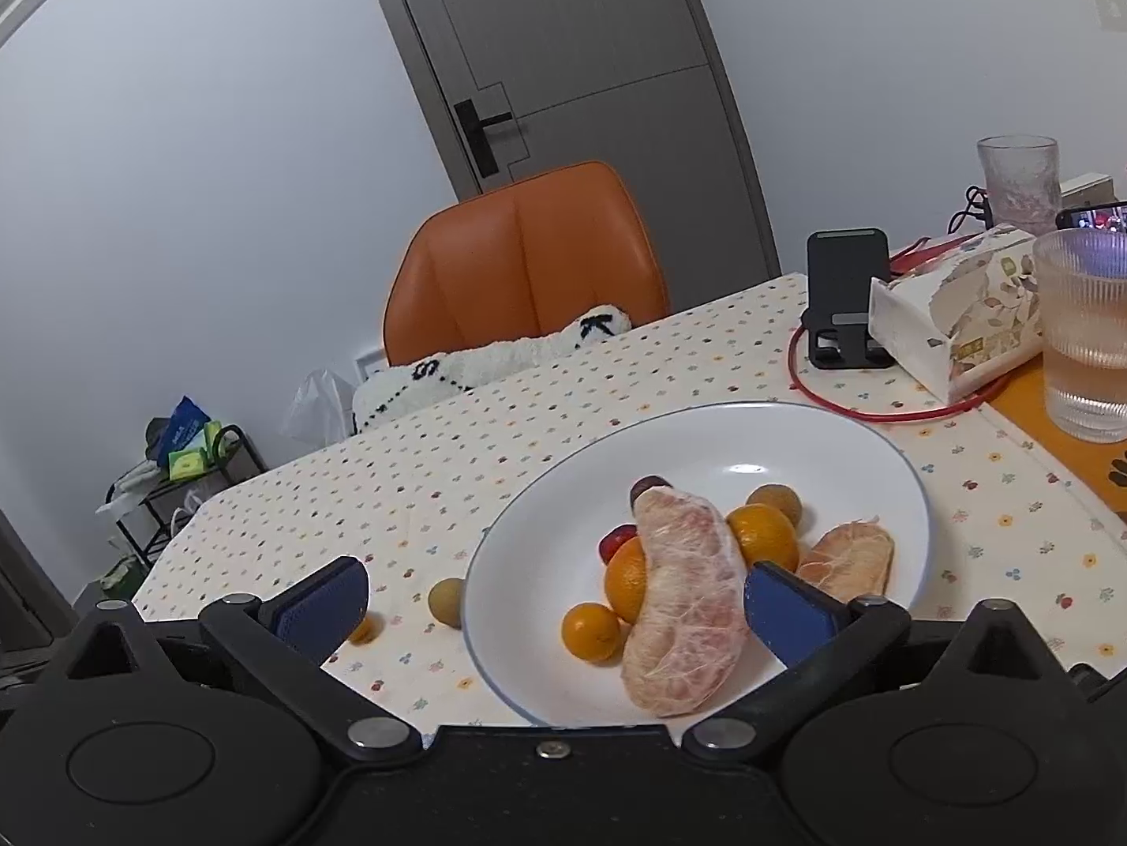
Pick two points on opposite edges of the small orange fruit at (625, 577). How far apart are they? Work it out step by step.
Real span ≈ 3.3 cm
Endpoints: (625, 542), (625, 620)
Span in pixels = 620 - 542 = 78 px
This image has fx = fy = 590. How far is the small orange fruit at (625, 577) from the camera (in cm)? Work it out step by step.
Distance = focal length × real span / span in pixels = 590 × 3.3 / 78 = 25.0 cm
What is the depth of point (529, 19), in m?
1.41
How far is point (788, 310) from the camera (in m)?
0.49
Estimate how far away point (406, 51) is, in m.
1.41
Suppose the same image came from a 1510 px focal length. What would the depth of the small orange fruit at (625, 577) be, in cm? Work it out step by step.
Distance = focal length × real span / span in pixels = 1510 × 3.3 / 78 = 63.9 cm
